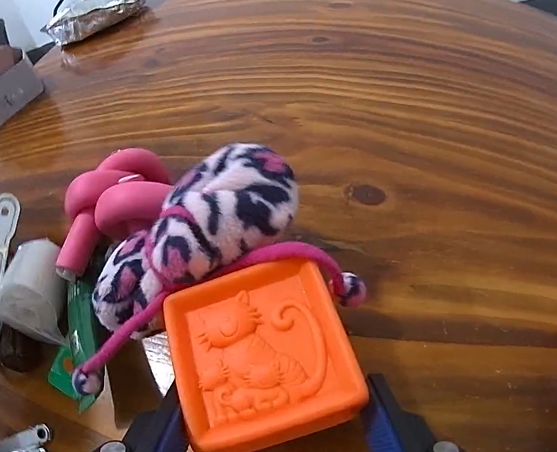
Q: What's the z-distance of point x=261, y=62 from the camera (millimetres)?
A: 294
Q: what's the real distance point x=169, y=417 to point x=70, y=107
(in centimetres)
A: 34.8
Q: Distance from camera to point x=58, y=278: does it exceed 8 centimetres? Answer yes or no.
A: yes
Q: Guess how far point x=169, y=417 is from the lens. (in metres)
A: 0.084
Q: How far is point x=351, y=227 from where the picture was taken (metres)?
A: 0.181
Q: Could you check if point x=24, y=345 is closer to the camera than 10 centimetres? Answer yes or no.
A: no
